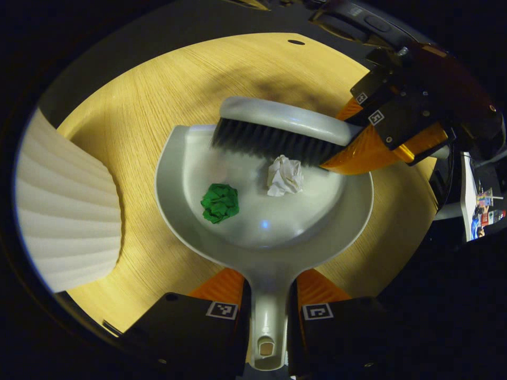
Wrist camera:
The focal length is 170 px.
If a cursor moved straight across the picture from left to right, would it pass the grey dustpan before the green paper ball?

no

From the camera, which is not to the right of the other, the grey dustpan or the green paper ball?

the green paper ball

